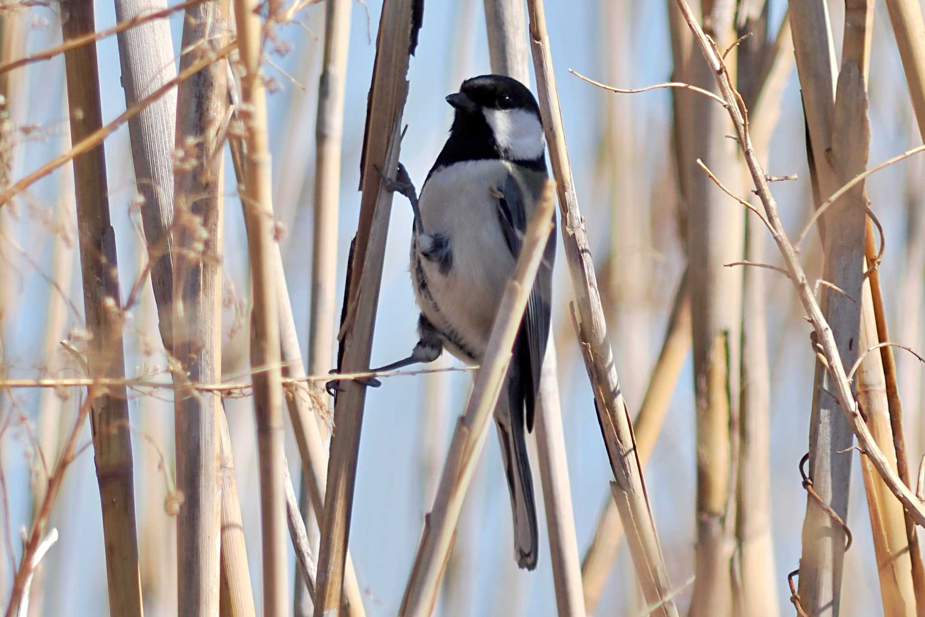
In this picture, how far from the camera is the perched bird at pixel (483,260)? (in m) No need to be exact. About 0.41 meters
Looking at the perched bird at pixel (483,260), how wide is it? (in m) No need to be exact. About 0.04 meters
